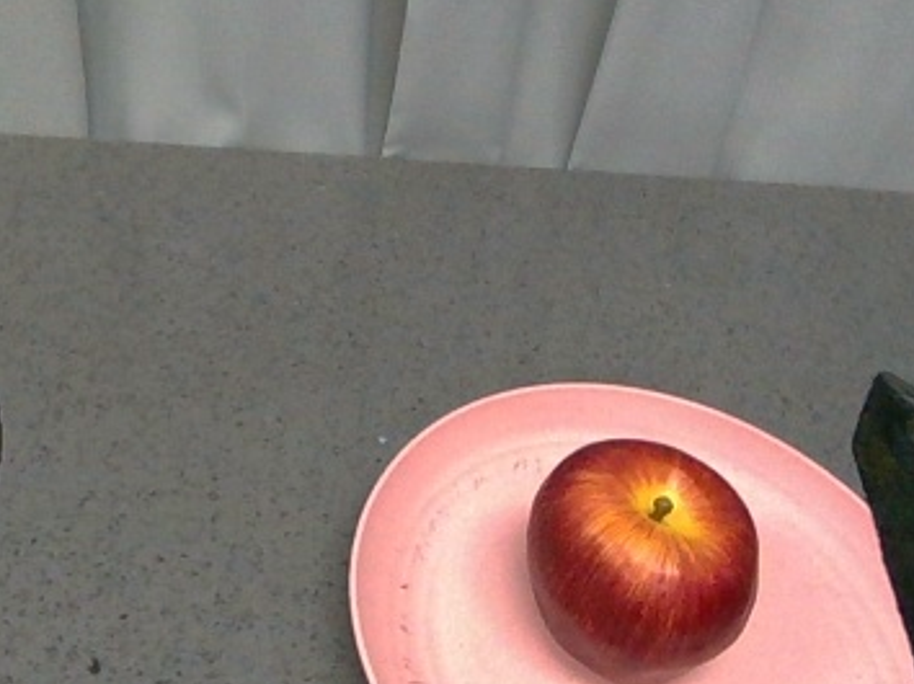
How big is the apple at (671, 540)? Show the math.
Physical size ≈ 8.2 cm
Edges: (538, 607), (745, 503)
Size in the image = √((745 − 538)² + (607 − 503)²) = 232 px
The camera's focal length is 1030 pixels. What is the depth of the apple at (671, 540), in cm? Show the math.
Depth = focal length × physical size ÷ size in the image = 1030 × 8.2 ÷ 232 = 36.4 cm
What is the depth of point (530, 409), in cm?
46.8
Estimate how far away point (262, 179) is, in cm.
66.6
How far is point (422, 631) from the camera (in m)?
0.384
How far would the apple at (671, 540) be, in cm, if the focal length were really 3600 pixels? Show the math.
Depth = focal length × physical size ÷ size in the image = 3600 × 8.2 ÷ 232 = 127.2 cm
